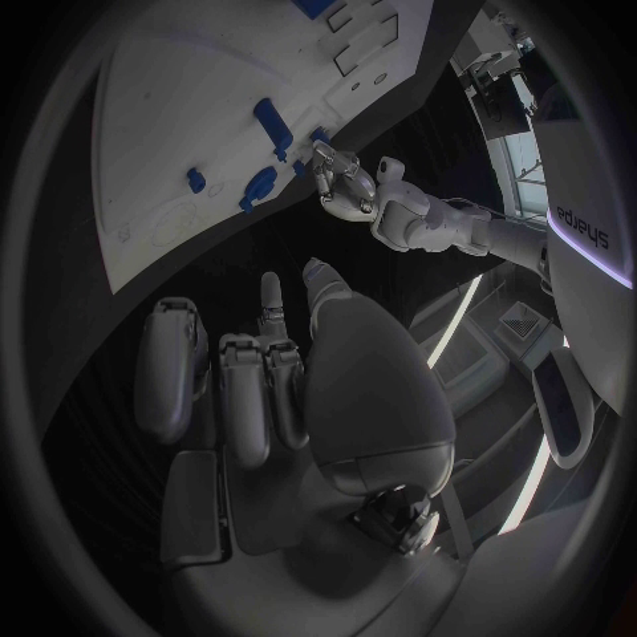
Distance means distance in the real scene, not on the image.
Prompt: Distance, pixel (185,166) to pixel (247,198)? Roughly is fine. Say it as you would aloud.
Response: one hundred seventy-nine millimetres

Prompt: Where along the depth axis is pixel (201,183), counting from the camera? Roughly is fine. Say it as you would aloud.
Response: one hundred sixteen millimetres

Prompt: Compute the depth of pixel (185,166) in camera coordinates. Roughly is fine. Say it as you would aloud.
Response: one hundred two millimetres

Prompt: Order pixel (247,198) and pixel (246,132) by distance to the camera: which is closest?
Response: pixel (246,132)

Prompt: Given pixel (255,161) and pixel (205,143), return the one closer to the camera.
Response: pixel (205,143)

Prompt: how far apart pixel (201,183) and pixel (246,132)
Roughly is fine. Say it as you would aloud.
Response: sixty millimetres

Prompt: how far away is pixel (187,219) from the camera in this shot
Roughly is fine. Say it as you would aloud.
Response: one hundred eighty-seven millimetres

